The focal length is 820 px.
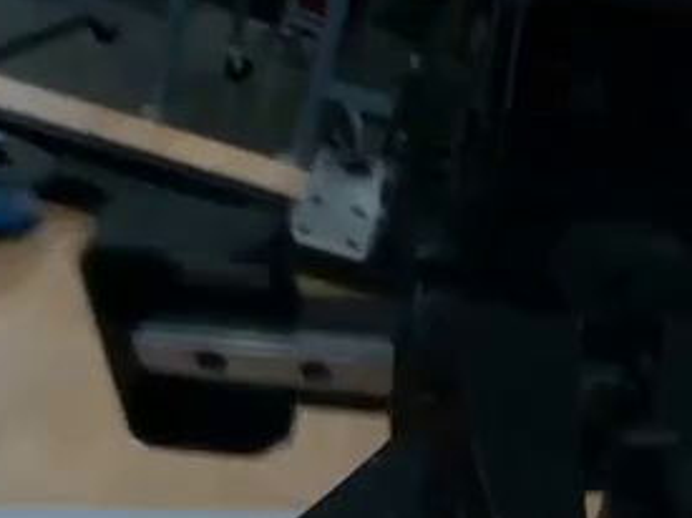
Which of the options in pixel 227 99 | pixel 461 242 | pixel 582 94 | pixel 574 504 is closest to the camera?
pixel 574 504

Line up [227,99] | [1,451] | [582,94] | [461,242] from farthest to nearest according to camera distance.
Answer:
1. [227,99]
2. [1,451]
3. [461,242]
4. [582,94]

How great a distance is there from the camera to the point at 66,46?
10.631 feet

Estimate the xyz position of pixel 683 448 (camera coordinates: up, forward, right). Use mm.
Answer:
(-31, 125, 55)

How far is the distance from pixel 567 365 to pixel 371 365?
0.046 meters

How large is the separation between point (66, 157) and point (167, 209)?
39.5 cm

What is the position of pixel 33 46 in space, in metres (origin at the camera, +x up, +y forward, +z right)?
(0.744, 3.119, -1.087)

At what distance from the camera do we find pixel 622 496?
0.314 ft

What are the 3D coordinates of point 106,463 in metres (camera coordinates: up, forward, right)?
(-0.079, 0.322, -0.091)

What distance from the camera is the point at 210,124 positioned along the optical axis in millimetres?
2907

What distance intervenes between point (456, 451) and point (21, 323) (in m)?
0.309

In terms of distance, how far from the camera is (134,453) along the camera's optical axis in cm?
33.2

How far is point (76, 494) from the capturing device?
30.4 cm

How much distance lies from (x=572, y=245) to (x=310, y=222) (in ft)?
1.263

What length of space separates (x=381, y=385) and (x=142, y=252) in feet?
0.175

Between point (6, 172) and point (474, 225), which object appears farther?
point (6, 172)

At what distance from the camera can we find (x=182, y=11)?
8.538 feet

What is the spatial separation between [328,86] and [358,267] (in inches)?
90.17

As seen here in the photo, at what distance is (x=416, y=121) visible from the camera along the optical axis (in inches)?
19.14

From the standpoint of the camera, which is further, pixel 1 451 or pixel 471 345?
pixel 1 451

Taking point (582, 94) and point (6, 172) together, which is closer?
point (582, 94)

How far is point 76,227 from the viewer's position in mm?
486

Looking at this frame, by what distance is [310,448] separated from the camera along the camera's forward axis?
1.187 feet
